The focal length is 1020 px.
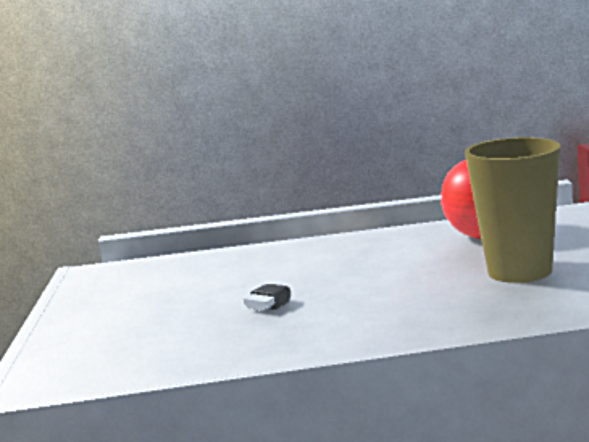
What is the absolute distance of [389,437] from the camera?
2.016ft

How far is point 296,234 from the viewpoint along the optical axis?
3.159 feet

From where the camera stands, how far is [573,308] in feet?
2.068

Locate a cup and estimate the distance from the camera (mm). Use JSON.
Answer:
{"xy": [515, 205], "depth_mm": 666}

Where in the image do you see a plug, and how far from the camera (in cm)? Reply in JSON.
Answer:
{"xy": [268, 297], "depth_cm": 69.7}

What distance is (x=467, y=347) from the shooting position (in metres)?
0.600

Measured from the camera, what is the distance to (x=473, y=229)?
2.524 ft

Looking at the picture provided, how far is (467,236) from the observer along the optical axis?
801mm

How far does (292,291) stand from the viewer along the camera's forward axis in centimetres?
73.1
